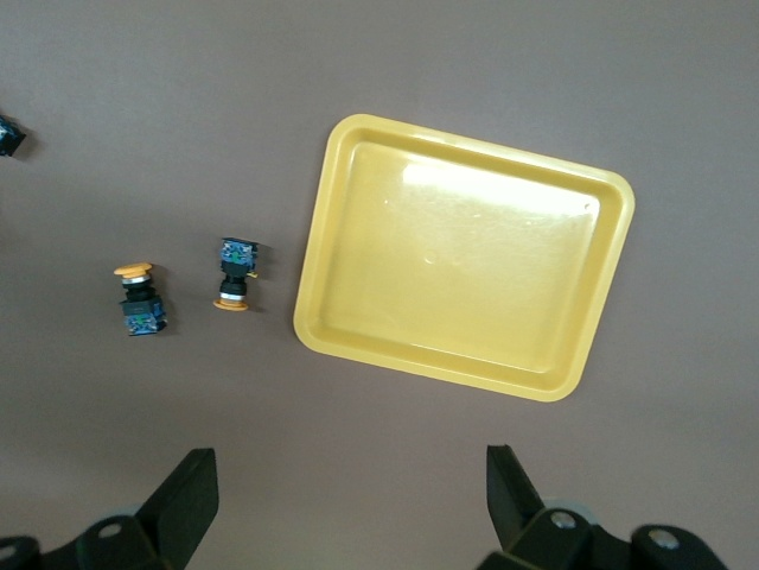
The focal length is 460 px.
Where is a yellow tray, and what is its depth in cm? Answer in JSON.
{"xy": [463, 255], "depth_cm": 52.5}
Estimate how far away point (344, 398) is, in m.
0.56
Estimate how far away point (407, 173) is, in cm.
51.0
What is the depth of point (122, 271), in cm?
50.9
